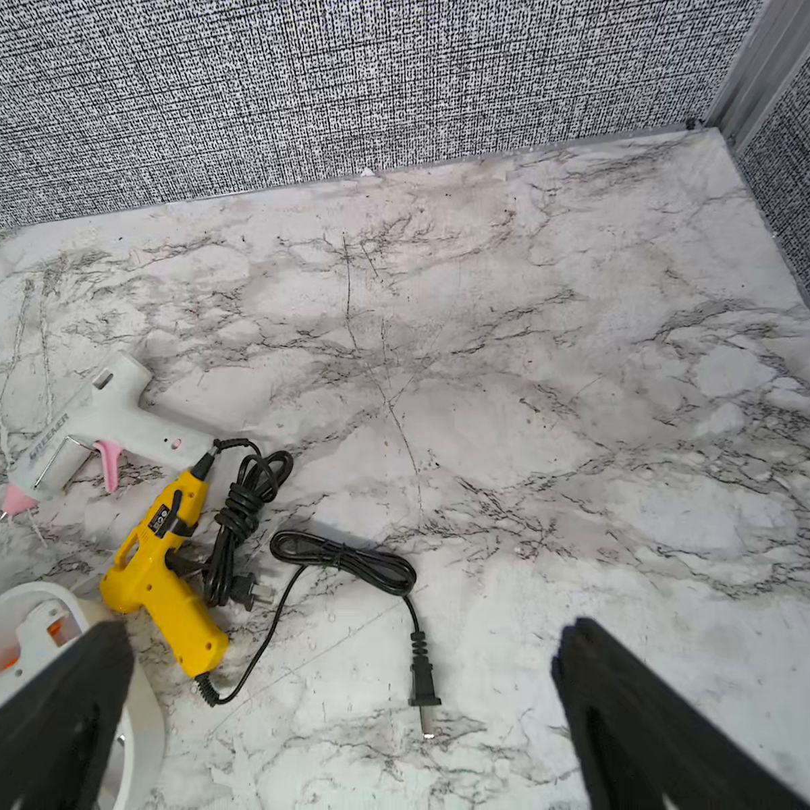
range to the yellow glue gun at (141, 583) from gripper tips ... 0.306 metres.
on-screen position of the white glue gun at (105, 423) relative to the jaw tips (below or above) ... Above.
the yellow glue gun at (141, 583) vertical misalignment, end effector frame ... 0.187 metres down.
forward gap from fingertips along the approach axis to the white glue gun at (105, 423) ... 0.284 metres.
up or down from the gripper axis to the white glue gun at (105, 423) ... Down.
